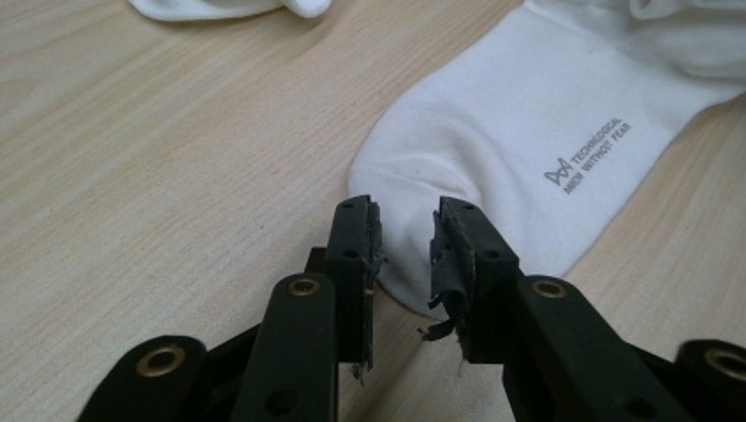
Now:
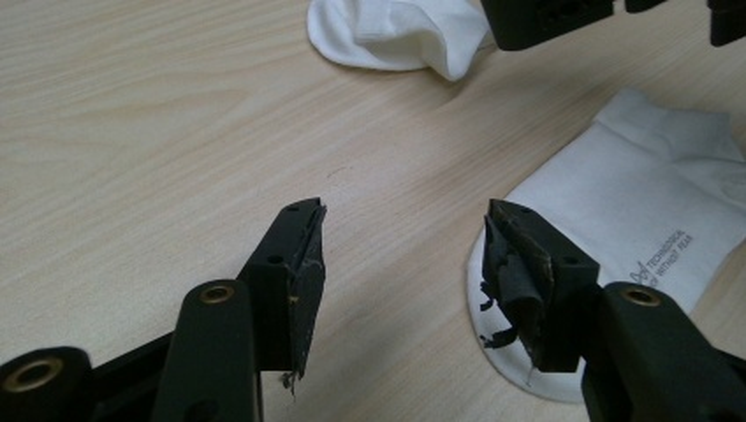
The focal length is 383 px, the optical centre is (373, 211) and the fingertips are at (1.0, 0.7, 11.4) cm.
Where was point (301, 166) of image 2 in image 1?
[111, 167]
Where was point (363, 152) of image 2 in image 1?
[198, 132]
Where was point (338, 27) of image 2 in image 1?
out of view
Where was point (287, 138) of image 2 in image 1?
[93, 132]
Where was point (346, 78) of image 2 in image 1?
[176, 38]
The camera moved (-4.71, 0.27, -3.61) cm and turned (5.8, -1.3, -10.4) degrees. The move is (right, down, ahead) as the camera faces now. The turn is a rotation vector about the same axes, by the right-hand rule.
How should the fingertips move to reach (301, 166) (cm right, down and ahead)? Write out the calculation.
Match in image 1: (111, 167)
Lens distortion: small
With the camera's turn undone = (111, 167) rotated by (-5.8, 1.3, 10.4) degrees = (135, 162)
Parallax in x = 135 - 301 = -166 px
Pixels from centre = 135 - 373 = -238 px
Depth = (focal length × move right - pixels from centre × move ahead) / parallax = (383 × (-4.71) - (-238) × (-3.61)) / (-166) = (-1803.93 - 859.18) / (-166) = -2663.11 / (-166) = 16.0 cm
Right of the camera = (x - centre x) × depth / focal length = (301 - 373) × 16.0 / 383 = -3.0 cm
Down from the camera = (y - centre y) × depth / focal length = (166 - 211) × 16.0 / 383 = -1.9 cm
Offset = (right, down, depth) - fingertips = (-3.0, -1.9, 16.0) - (1.0, 0.7, 11.4) = (-4.0, -2.6, 4.6) cm
Between the fingers? no
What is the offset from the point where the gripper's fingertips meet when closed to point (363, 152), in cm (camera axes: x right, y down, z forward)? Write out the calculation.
Match in image 1: (198, 132)
Lens distortion: small
With the camera's turn undone = (198, 132) rotated by (-5.8, 1.3, 10.4) degrees = (225, 144)
Parallax in x = 225 - 363 = -138 px
Pixels from centre = 225 - 373 = -148 px
Depth = (focal length × move right - pixels from centre × move ahead) / parallax = (383 × (-4.71) - (-148) × (-3.61)) / (-138) = (-1803.93 - 534.28) / (-138) = -2338.21 / (-138) = 16.9 cm
Right of the camera = (x - centre x) × depth / focal length = (363 - 373) × 16.9 / 383 = -0.4 cm
Down from the camera = (y - centre y) × depth / focal length = (152 - 211) × 16.9 / 383 = -2.6 cm
Offset = (right, down, depth) - fingertips = (-0.4, -2.6, 16.9) - (1.0, 0.7, 11.4) = (-1.4, -3.3, 5.5) cm
Between the fingers? no
